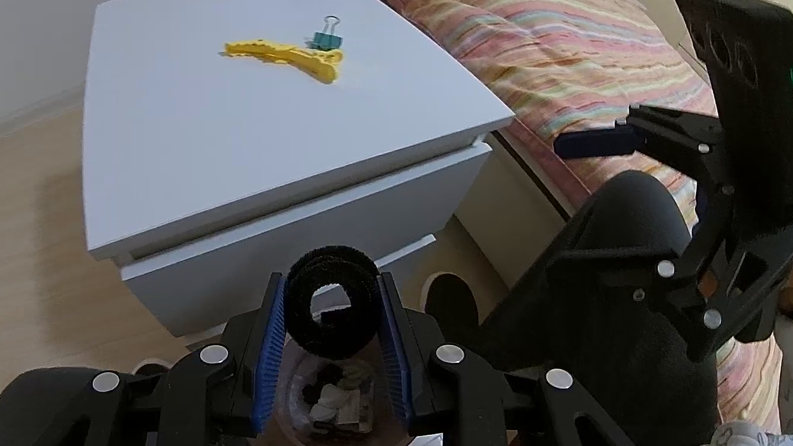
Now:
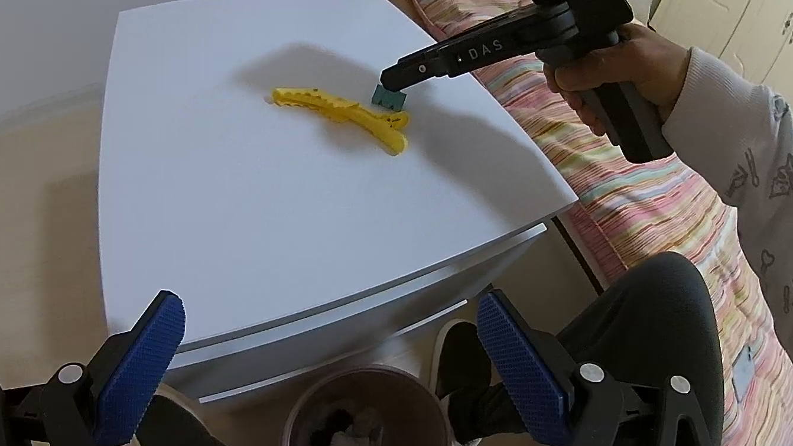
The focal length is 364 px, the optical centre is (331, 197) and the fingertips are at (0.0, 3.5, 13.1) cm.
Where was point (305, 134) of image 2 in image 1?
[254, 77]
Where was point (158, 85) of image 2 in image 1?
[132, 54]
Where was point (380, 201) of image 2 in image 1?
[315, 117]
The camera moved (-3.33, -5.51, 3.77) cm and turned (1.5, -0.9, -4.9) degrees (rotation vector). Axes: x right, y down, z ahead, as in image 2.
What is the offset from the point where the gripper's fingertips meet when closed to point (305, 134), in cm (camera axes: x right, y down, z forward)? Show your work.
Same point in image 1: (254, 77)
Lens distortion: too large to triangulate
Estimated depth ≈ 25.0 cm
Right of the camera = (x − centre x) × depth / focal length = (305 − 331) × 25.0 / 364 = -1.8 cm
Down from the camera = (y − centre y) × depth / focal length = (134 − 197) × 25.0 / 364 = -4.3 cm
From the fingertips = (right, down, depth) − fingertips = (-1.8, -4.3, 25.0) − (0.0, 3.5, 13.1) = (-1.8, -7.8, 11.9) cm
Between the fingers? no
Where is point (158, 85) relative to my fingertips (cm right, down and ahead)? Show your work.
Same point in image 1: (132, 54)
Lens distortion: too large to triangulate
Estimated depth ≈ 26.3 cm
Right of the camera ≈ -14.1 cm
Down from the camera ≈ -9.1 cm
From the fingertips = (right, down, depth) − fingertips = (-14.1, -9.1, 26.3) − (0.0, 3.5, 13.1) = (-14.1, -12.6, 13.2) cm
Between the fingers? no
